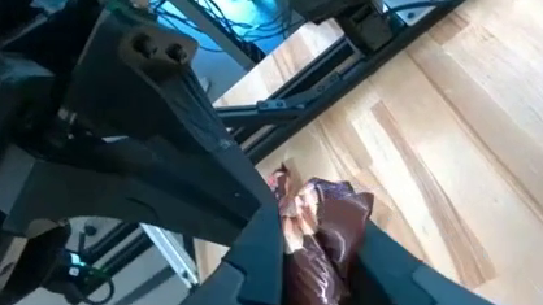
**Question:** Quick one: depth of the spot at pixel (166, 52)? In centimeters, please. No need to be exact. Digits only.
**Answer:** 13

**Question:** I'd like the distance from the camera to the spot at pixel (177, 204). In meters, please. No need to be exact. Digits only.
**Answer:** 0.13

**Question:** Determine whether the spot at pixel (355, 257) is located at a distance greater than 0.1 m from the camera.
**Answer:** nope

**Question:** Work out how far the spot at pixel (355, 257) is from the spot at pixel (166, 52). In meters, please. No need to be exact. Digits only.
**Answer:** 0.09

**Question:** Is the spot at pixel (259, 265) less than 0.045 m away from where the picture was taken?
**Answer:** nope

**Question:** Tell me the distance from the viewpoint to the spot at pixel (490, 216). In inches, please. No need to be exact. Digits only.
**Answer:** 14

